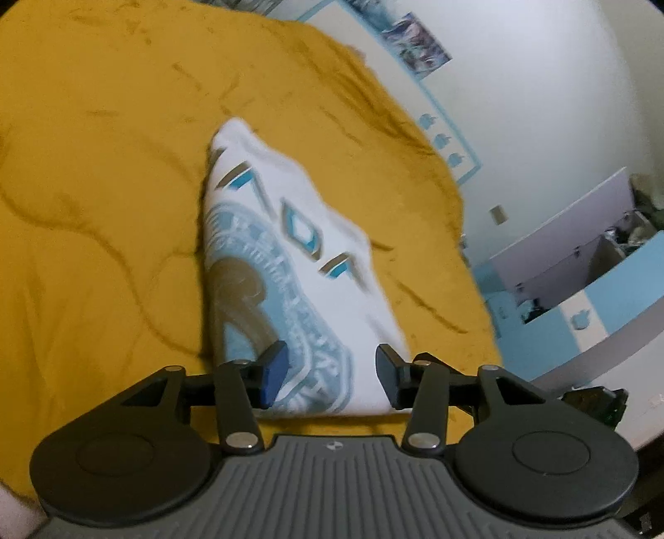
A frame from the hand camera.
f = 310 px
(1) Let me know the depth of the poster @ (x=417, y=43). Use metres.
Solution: 1.532 metres from the camera.
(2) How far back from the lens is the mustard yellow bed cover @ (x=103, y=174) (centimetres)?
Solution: Somewhere near 15.3 centimetres.
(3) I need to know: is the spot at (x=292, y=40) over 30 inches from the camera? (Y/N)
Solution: Y
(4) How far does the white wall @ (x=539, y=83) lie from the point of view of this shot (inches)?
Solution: It's roughly 59.4 inches from the lens.
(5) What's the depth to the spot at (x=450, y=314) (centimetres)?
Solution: Roughly 71.9 centimetres from the viewpoint.
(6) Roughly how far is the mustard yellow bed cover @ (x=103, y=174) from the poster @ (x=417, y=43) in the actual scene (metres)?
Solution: Straight line: 2.110 metres.
